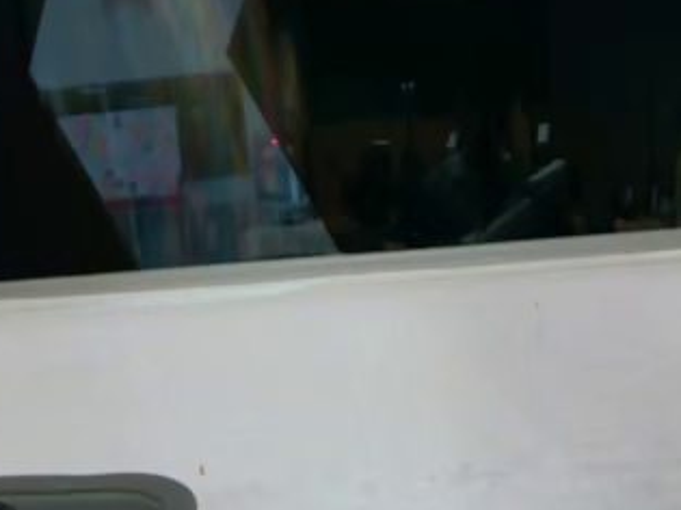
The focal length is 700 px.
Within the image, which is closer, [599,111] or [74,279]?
[599,111]

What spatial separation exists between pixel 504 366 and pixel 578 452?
0.121 m

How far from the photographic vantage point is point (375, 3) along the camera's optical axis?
68.9 centimetres

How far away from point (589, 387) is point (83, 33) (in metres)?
0.614

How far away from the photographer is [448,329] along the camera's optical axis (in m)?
0.691

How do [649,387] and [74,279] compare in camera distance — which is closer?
[649,387]

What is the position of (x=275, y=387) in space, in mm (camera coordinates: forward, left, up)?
(707, 66, -135)

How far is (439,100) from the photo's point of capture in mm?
699

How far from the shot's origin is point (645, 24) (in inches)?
26.74

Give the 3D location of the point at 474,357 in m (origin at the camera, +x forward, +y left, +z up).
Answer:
(0.694, -0.133, -0.103)

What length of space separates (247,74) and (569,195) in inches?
13.49

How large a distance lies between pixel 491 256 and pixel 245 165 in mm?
264

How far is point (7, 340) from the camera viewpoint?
714mm

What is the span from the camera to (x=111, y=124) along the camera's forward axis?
71.8cm

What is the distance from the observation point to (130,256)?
73.6 centimetres

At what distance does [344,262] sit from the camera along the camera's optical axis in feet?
2.345

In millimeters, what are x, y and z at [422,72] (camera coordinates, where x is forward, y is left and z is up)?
(696, -80, 178)

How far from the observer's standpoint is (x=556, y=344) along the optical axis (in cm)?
68.9

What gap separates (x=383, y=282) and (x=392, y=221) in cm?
6.8

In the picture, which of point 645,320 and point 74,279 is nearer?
point 645,320

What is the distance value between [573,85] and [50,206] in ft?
1.777
